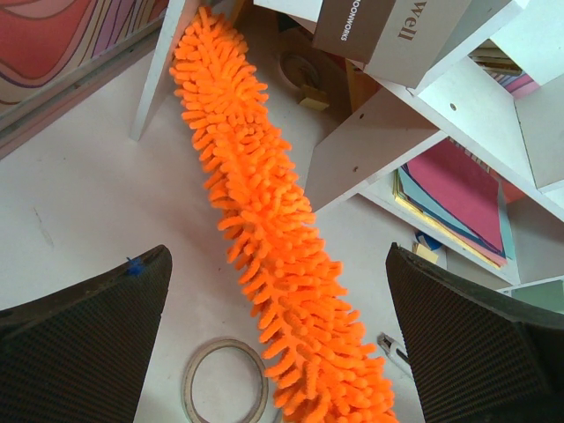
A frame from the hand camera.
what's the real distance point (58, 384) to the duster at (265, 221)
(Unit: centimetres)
22.1
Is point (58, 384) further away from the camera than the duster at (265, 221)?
no
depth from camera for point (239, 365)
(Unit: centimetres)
37.1
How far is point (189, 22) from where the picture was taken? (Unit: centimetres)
30.9
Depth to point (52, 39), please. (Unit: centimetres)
38.7
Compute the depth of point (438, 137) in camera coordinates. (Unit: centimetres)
31.9
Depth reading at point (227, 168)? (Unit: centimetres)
30.1
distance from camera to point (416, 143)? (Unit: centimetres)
33.3
